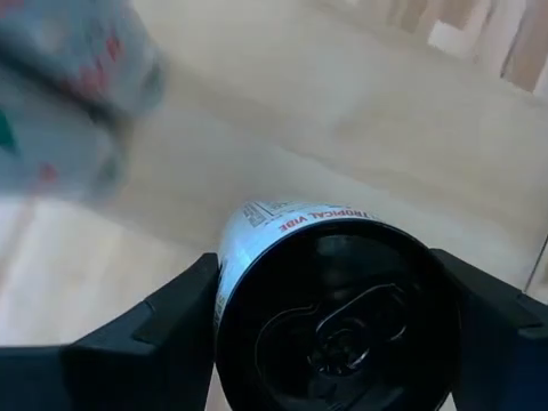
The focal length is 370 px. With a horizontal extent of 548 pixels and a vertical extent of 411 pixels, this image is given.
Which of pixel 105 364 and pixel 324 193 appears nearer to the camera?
pixel 105 364

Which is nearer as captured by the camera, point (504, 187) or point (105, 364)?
point (105, 364)

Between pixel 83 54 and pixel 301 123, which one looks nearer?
pixel 83 54

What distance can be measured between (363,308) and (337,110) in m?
0.191

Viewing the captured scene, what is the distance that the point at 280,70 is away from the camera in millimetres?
246

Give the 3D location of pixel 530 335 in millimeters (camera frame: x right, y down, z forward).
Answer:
(42, 21, 59)

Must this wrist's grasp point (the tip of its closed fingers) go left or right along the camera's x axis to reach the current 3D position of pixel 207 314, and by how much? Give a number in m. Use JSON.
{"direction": "left", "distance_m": 0.027}

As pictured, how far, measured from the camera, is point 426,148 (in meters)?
0.250

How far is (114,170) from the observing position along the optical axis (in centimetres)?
22.4

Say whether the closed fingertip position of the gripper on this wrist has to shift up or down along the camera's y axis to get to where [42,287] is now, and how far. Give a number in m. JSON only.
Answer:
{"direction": "down", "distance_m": 0.063}

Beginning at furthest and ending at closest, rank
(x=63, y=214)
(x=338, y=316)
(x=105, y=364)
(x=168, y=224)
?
1. (x=63, y=214)
2. (x=168, y=224)
3. (x=338, y=316)
4. (x=105, y=364)

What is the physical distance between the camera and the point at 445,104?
250 millimetres

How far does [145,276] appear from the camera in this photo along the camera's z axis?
0.383 metres

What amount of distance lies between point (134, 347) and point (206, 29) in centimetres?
23.3

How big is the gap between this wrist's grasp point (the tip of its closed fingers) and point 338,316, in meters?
0.031

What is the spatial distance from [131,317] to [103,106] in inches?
6.63

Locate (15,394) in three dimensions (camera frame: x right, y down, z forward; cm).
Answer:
(-2.6, 1.9, 3.7)

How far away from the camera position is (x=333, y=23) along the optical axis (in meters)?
0.247

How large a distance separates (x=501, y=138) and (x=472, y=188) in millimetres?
41

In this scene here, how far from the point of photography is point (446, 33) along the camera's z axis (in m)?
0.397

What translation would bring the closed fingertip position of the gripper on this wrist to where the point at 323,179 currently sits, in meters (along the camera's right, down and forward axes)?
(0.021, -0.037, 0.138)

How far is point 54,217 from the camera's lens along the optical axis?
0.378 metres

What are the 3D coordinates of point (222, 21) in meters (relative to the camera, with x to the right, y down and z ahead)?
(-0.034, -0.121, 0.244)

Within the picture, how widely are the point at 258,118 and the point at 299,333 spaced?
18.7 centimetres

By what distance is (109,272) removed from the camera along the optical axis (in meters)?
0.381

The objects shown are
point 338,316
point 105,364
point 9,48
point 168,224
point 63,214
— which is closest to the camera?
point 105,364

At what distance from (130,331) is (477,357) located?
6.6cm
